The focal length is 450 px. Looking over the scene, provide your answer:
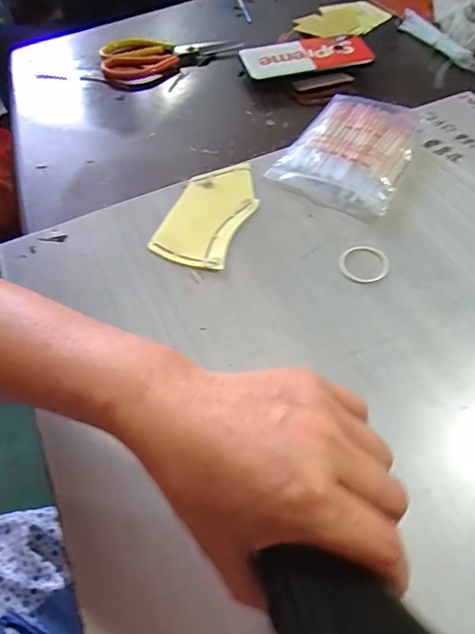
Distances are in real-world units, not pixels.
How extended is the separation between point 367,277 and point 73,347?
0.25 metres

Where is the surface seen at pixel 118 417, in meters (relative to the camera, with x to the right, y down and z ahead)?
(-0.056, 0.047, 0.213)

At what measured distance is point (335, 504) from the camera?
18.7cm

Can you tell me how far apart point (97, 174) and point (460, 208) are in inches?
14.42

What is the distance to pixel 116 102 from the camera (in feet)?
1.77

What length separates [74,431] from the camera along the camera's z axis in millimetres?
298

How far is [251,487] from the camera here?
190mm

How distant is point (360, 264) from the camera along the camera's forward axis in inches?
15.53

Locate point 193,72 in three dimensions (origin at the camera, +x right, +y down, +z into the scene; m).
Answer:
(-0.057, -0.316, 0.587)

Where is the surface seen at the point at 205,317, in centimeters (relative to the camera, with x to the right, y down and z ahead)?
(-2.6, 0.1, 37.3)

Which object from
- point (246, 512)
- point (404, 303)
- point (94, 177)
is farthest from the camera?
point (94, 177)

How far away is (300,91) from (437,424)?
0.42m

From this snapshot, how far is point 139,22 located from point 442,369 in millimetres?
651

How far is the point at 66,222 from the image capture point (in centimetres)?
42.9

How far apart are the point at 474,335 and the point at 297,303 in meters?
0.14

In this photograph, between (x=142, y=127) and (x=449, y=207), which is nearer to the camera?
(x=449, y=207)

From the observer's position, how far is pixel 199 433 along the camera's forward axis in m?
0.20

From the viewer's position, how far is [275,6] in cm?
73.9

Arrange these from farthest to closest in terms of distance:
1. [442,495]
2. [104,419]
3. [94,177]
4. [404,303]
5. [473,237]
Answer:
1. [94,177]
2. [473,237]
3. [404,303]
4. [442,495]
5. [104,419]

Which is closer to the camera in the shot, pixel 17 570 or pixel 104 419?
pixel 104 419

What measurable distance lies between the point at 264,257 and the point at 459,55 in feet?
1.46

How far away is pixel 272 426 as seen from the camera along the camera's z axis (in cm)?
20.4

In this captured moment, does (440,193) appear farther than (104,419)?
Yes
